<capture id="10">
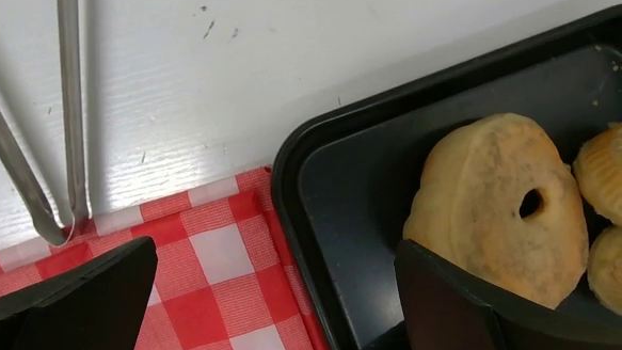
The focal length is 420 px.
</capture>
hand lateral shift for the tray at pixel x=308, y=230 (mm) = right 16
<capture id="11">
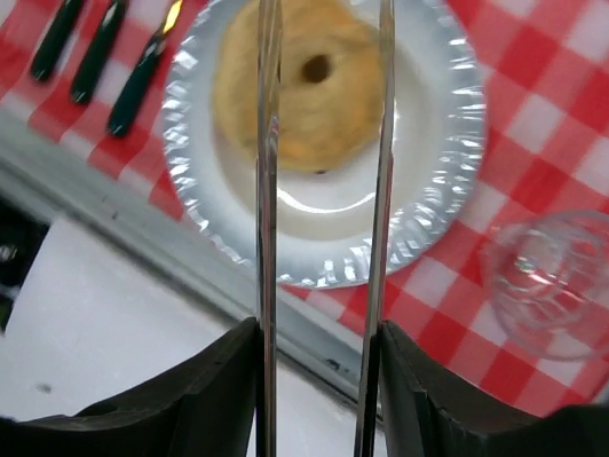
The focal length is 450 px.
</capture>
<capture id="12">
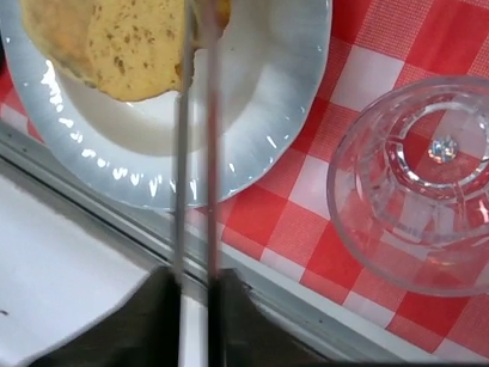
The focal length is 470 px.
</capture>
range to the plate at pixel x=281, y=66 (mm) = 235
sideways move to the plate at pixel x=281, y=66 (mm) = right 39
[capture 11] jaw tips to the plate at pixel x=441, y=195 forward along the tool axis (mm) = 144
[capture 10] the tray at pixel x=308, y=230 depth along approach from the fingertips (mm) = 59
